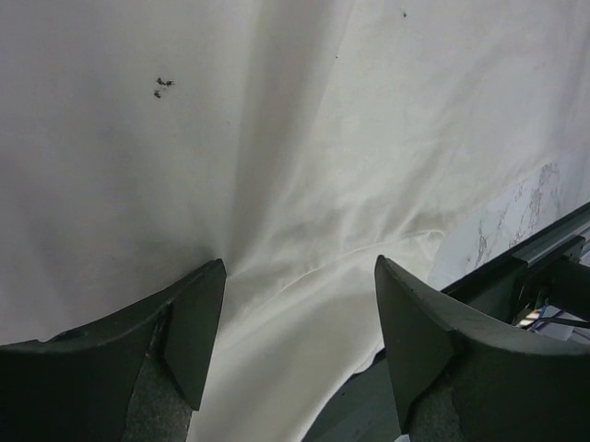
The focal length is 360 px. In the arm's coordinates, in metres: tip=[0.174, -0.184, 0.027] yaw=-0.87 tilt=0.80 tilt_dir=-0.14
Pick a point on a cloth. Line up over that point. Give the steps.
Cloth: at (323, 135)
Spot straight below the gripper: (268, 249)
Gap right in the picture ≈ 0.031 m
Gap up in the picture ≈ 0.048 m
Picture right, in the arm's axes = (cos(yaw), sin(yaw)) = (cos(-0.87), sin(-0.87)) = (0.645, -0.764)
Picture up, in the arm's axes = (-sin(yaw), cos(yaw)) = (0.764, 0.645)
Move = gap right × picture right + gap up × picture up = 0.031 × (0.645, -0.764) + 0.048 × (0.764, 0.645) = (0.057, 0.007) m
Target = tip + move = (0.174, -0.184) + (0.057, 0.007) = (0.231, -0.177) m
Distance to move = √(0.057² + 0.007²) = 0.057 m
Lined up before moving (within 0.02 m)? 0.057 ≥ 0.02, so no
